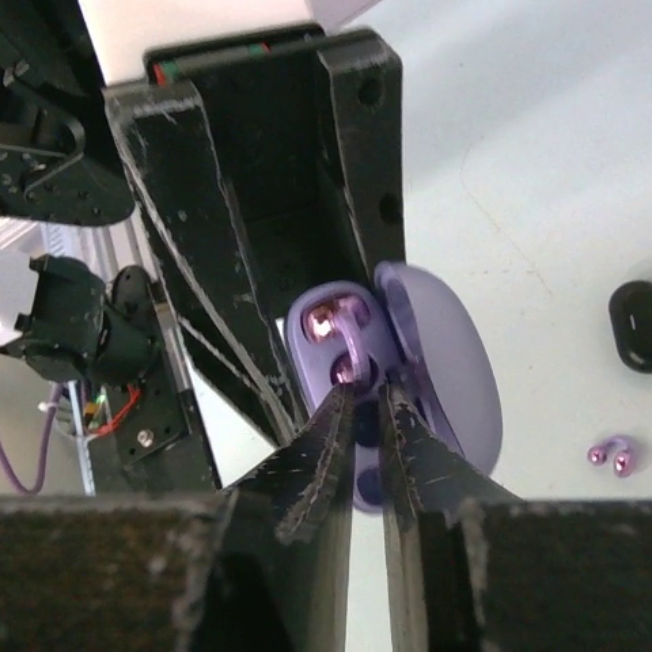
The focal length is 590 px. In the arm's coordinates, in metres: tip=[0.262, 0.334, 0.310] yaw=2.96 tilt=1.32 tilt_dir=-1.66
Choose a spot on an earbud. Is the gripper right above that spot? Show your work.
Earbud: at (617, 444)
Going straight down, the gripper lands at: (514, 518)
Error right in the image ≈ 0.073 m
Error up in the image ≈ 0.044 m
Image right, in the arm's axes = (cos(yaw), sin(yaw)) = (cos(2.96), sin(2.96)) = (-0.984, 0.181)
Image up, in the arm's axes = (-sin(yaw), cos(yaw)) = (-0.181, -0.984)
Move = error right × image right + error up × image up = 0.073 × (-0.984, 0.181) + 0.044 × (-0.181, -0.984) = (-0.080, -0.030) m
Goal = tip + move = (0.262, 0.334) + (-0.080, -0.030) = (0.182, 0.304) m
Distance to move = √((-0.080)² + (-0.030)²) = 0.085 m
Lined up (within 0.02 m)? 0.085 ≥ 0.02, so no
